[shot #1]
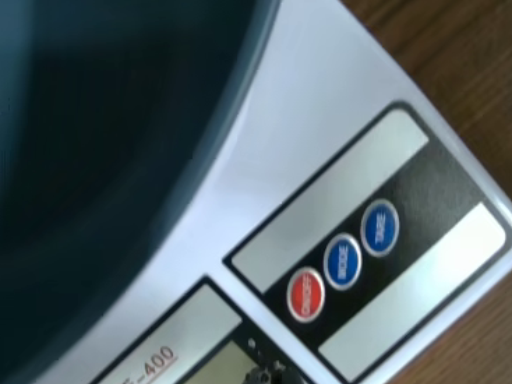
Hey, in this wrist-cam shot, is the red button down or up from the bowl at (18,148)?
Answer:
down
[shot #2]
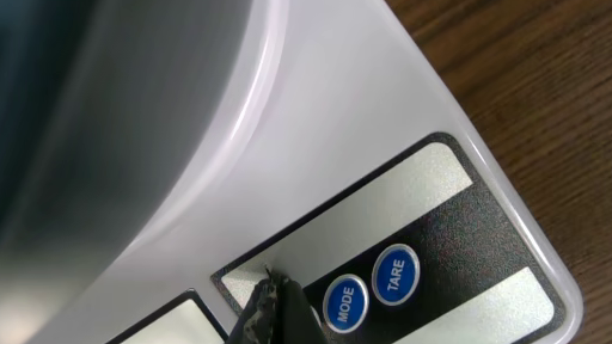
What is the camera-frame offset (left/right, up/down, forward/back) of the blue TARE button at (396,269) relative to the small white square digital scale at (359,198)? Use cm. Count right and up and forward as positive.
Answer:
[0.9, -1.7, 0.0]
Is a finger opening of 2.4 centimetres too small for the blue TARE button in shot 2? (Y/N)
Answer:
N
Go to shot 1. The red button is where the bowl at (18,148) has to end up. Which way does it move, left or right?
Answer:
right
